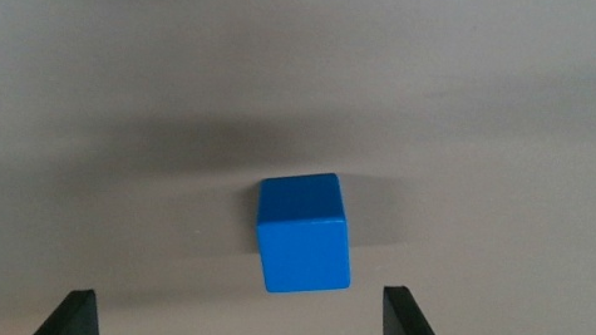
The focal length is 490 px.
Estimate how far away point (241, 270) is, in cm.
33.6
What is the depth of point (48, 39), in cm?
27.6
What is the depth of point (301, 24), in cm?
26.8
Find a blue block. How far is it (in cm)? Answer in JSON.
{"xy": [301, 226], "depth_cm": 26.3}
